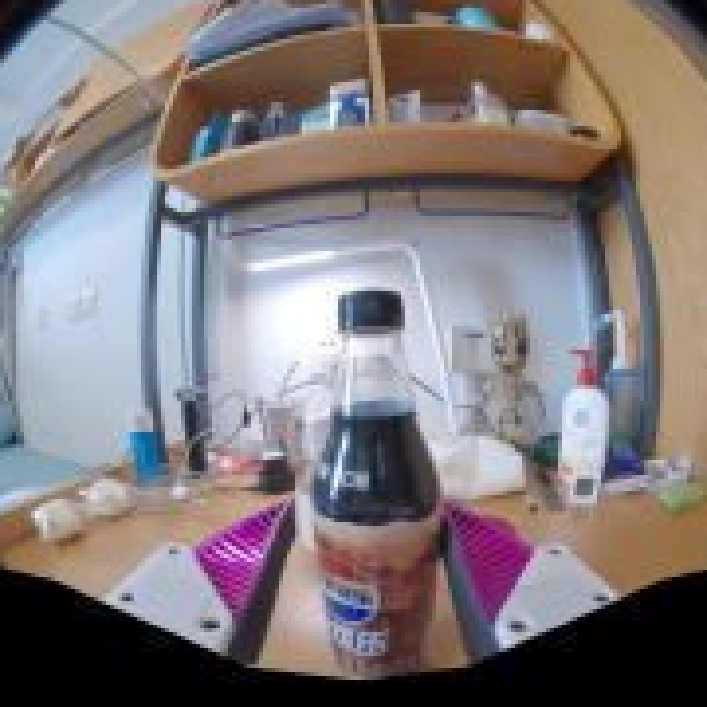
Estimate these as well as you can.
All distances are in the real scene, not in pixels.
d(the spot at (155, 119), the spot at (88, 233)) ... 45 centimetres.
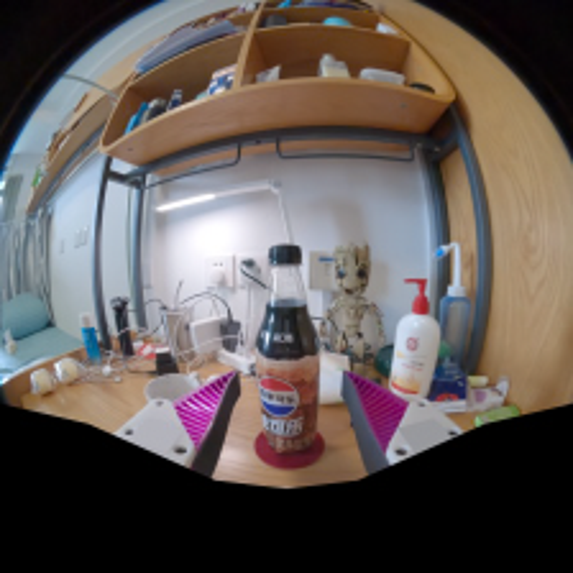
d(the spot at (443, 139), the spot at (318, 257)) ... 42 centimetres.
